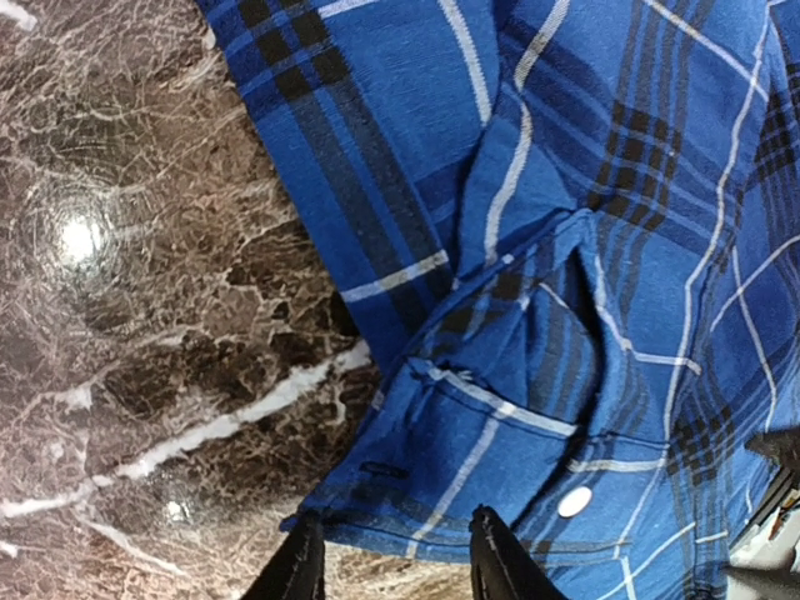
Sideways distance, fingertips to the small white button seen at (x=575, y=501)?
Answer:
Right by 58 mm.
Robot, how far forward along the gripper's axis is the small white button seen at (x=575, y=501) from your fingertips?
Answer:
21 mm.
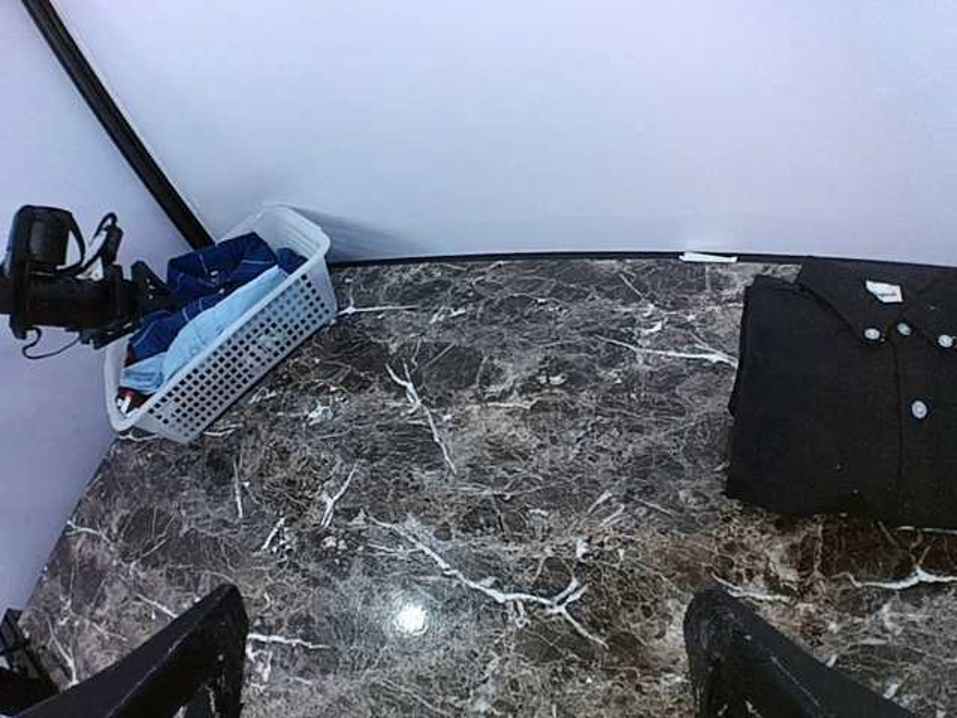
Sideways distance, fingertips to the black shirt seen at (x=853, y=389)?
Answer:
Right by 267 mm.
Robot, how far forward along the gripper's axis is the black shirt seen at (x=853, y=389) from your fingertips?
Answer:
187 mm.
